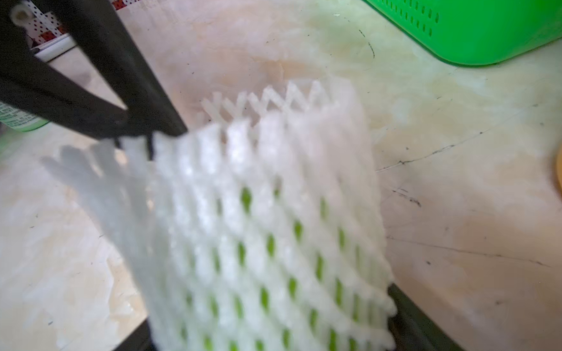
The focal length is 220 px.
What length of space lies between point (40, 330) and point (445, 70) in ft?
1.046

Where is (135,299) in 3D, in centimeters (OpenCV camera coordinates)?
(-8.4, 6.7, 12.6)

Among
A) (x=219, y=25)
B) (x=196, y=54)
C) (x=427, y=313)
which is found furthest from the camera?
(x=219, y=25)

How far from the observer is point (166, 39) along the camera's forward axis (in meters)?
0.283

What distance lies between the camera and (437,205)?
0.401 feet

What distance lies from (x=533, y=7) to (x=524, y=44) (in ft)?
0.111

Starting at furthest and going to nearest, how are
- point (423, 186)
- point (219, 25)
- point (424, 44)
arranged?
1. point (219, 25)
2. point (424, 44)
3. point (423, 186)

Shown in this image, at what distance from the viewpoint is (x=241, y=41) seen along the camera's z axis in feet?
0.805

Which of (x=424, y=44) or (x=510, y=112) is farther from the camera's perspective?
(x=424, y=44)

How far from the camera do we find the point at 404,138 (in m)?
0.147

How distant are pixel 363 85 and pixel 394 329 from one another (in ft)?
0.516

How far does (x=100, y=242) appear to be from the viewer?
0.489 feet

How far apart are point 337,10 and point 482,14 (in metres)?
0.152

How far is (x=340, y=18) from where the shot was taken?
9.19 inches

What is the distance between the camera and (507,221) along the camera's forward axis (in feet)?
0.368

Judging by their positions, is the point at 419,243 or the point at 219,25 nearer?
the point at 419,243

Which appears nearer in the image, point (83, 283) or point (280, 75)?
point (83, 283)

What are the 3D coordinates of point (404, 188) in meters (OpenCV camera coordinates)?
(0.074, 0.007, 0.130)

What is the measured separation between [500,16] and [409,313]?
0.553 feet

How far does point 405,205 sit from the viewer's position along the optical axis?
0.125 meters

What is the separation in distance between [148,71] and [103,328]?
138mm

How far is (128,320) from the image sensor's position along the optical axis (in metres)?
0.122

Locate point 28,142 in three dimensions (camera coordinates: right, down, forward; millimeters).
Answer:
(-261, -32, 221)
